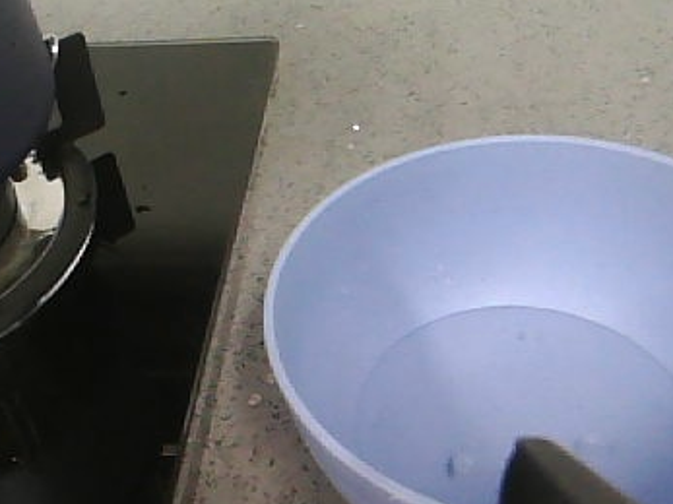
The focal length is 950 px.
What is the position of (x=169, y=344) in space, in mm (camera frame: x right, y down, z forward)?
(-62, 34, 350)

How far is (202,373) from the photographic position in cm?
34.0

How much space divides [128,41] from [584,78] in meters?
0.247

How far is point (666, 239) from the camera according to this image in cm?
30.7

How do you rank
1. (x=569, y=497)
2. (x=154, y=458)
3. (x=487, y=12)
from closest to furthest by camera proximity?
(x=569, y=497) < (x=154, y=458) < (x=487, y=12)

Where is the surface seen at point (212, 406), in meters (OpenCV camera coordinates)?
(-0.044, 0.054, 0.332)

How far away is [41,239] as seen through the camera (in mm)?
389

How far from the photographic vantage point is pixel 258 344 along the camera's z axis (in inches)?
13.90

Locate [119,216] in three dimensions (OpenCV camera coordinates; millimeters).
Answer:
(-95, -16, 408)

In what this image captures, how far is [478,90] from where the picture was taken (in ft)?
1.539

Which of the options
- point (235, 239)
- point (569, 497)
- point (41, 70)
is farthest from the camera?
point (235, 239)

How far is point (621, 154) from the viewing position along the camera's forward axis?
31.1 cm

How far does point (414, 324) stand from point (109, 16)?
321 millimetres

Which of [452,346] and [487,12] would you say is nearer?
[452,346]

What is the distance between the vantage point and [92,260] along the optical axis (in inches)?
15.23

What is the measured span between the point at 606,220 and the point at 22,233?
0.229m

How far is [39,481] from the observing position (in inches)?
12.08

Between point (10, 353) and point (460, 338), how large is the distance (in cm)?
16.7

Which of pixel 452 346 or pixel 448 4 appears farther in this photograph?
pixel 448 4

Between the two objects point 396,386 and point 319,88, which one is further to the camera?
point 319,88

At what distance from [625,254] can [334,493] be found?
0.399 ft

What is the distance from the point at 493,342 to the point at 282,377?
0.363ft

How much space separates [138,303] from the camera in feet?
1.205
